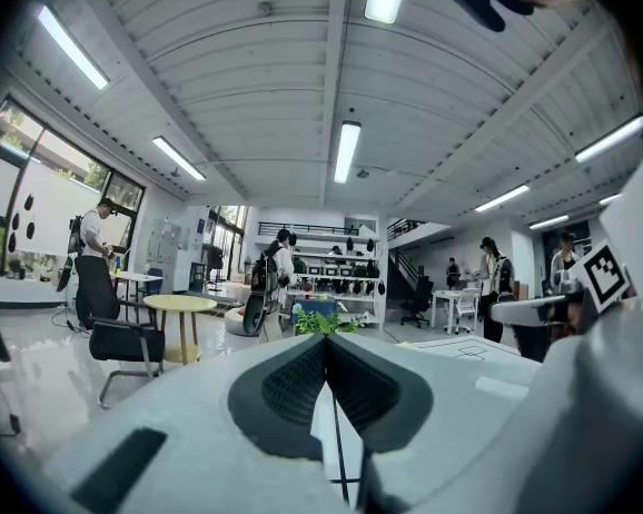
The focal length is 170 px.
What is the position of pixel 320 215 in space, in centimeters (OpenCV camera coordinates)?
(-2.0, -133.8, 526.2)

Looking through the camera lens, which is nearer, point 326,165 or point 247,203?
point 326,165

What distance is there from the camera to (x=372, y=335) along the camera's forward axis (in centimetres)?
280.6

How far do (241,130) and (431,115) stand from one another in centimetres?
242.0

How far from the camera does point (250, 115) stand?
159.4 centimetres

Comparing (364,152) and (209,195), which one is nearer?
(364,152)

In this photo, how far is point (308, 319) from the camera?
471mm

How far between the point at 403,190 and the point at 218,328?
14.461 feet

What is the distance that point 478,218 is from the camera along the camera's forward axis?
375.9cm

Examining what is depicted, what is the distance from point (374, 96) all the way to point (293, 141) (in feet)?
4.11

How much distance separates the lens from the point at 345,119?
5.452 ft

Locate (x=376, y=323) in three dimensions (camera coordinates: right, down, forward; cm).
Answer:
(122.1, 148.8, 352.5)

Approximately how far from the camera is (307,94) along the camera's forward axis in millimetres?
1324

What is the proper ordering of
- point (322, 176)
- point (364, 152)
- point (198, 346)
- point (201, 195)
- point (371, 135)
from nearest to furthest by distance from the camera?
point (198, 346) < point (371, 135) < point (364, 152) < point (322, 176) < point (201, 195)

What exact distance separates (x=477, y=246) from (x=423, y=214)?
2.25 metres

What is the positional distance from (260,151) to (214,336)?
293.2 cm

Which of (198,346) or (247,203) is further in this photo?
(247,203)

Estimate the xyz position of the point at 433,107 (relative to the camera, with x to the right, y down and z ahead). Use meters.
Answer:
(1.233, -1.642, 1.240)

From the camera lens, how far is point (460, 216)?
388.6cm

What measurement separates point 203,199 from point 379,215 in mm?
4545

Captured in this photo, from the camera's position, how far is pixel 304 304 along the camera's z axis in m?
2.37

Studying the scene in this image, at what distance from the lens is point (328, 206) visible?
12.928 ft

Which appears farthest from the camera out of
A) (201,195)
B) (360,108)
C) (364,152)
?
(201,195)
